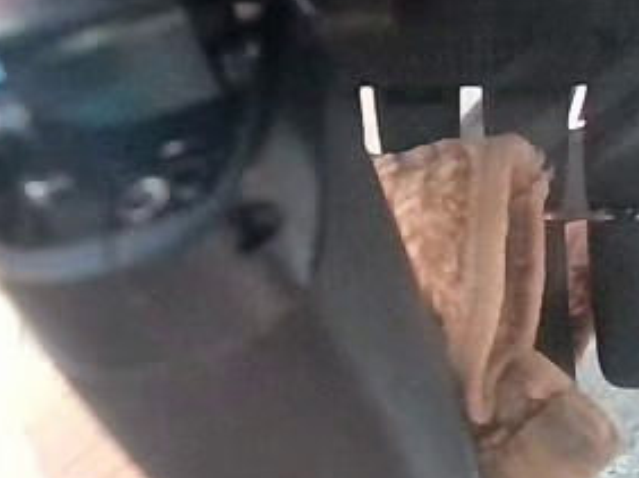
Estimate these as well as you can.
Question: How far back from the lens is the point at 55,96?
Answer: approximately 71 mm

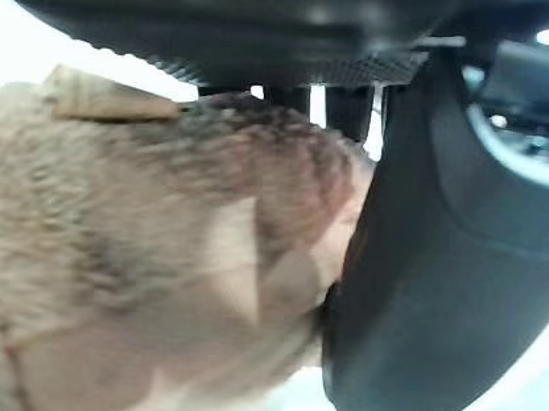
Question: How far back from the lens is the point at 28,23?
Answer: approximately 212 mm

